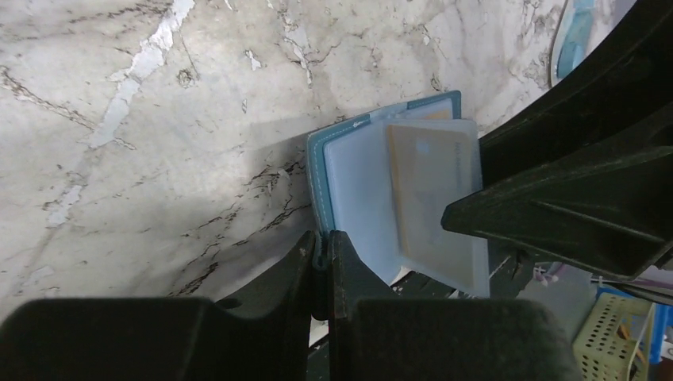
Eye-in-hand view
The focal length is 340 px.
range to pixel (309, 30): 6.3 inches
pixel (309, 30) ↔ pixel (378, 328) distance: 6.2 inches
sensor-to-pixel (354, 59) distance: 7.1 inches
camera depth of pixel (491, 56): 11.0 inches
